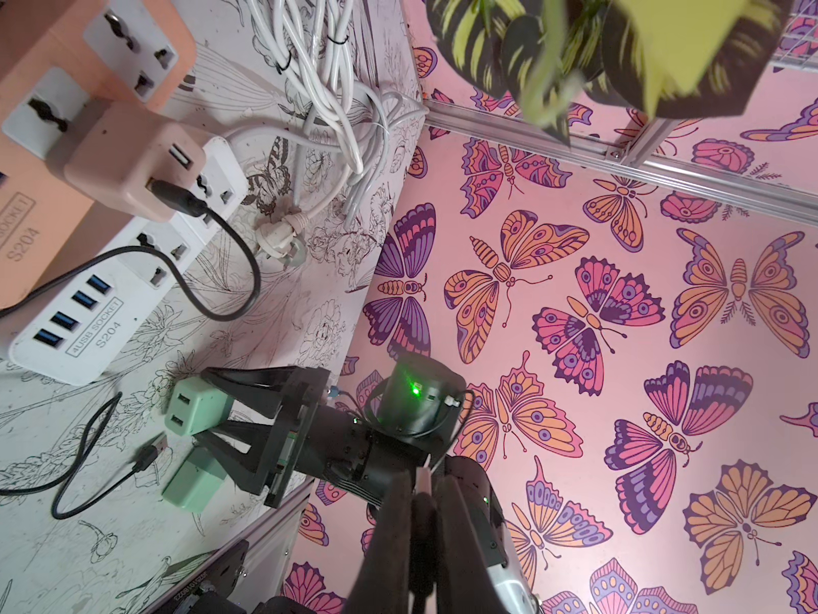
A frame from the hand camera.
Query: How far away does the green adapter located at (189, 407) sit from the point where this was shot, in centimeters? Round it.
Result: 28 cm.
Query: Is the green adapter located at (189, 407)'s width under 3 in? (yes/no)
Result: Yes.
